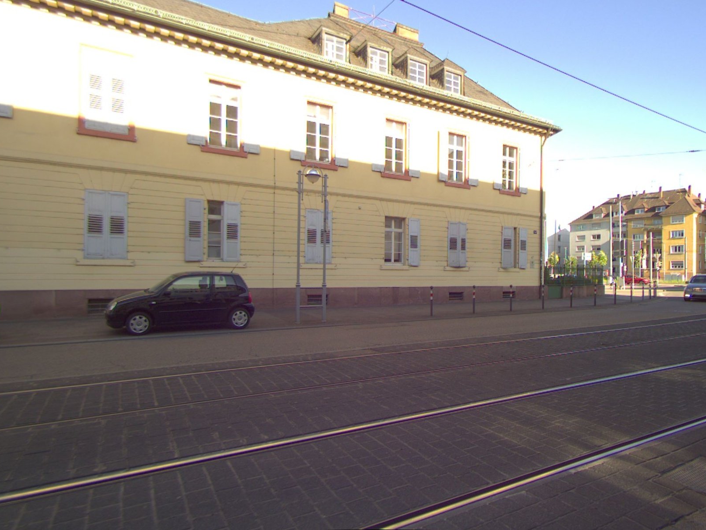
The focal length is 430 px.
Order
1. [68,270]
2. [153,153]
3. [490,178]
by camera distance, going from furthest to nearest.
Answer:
[490,178] > [153,153] > [68,270]

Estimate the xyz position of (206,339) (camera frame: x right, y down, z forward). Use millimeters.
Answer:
(-3181, 1579, 9736)

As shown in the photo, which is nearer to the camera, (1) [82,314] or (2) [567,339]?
(2) [567,339]

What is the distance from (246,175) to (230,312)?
609 centimetres

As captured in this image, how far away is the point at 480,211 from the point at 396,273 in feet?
18.7

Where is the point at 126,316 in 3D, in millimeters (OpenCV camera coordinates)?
(-5306, 1179, 10596)

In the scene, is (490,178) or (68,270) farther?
(490,178)

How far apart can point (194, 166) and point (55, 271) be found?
5.08 m

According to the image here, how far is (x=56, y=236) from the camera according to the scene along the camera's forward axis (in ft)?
43.9

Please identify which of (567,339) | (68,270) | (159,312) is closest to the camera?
(567,339)

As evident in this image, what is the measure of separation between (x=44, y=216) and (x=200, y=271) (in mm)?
4529

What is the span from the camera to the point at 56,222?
1339cm

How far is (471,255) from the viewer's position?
68.3ft

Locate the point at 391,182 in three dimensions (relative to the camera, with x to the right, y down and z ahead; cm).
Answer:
(169, -342, 1868)

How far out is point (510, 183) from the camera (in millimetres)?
22361

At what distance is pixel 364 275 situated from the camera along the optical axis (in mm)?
18082

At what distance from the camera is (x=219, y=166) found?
15.4 meters

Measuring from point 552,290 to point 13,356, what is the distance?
23.2 meters

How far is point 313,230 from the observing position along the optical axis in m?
17.1

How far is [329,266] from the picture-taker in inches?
683

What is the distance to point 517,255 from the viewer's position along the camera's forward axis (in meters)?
22.1

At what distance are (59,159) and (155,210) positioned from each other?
2830mm

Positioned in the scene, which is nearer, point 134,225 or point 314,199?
point 134,225
